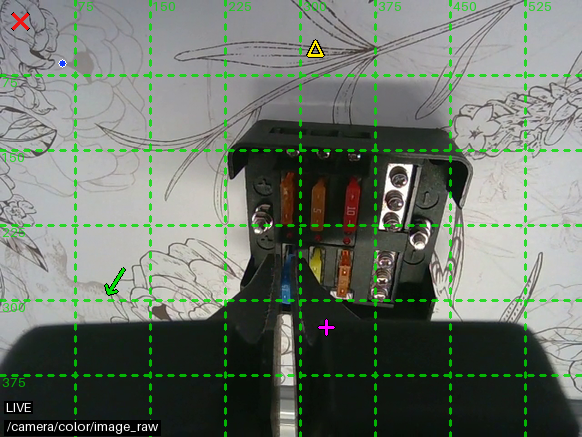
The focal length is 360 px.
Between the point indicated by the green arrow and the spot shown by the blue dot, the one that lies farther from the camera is the point indicated by the green arrow.
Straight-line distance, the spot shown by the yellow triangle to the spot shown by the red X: 12.9 cm.
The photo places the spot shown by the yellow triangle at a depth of 14.0 cm.
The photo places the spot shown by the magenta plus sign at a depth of 3.5 cm.
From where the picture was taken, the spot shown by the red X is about 15.4 cm away.
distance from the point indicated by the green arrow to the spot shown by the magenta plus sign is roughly 24.2 cm
